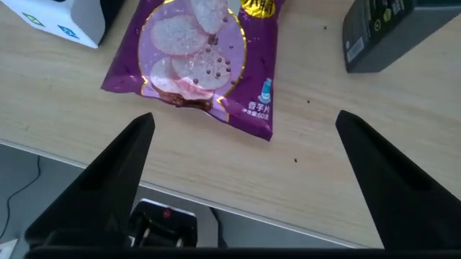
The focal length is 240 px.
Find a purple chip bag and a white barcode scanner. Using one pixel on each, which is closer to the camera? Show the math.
Purple chip bag: pixel (194, 60), depth ≈ 19.5 cm
White barcode scanner: pixel (77, 20), depth ≈ 23.2 cm
Depths: 19.5 < 23.2
Closer: purple chip bag
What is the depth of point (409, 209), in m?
0.072
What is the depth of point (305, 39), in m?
0.258
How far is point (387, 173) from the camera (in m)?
0.082
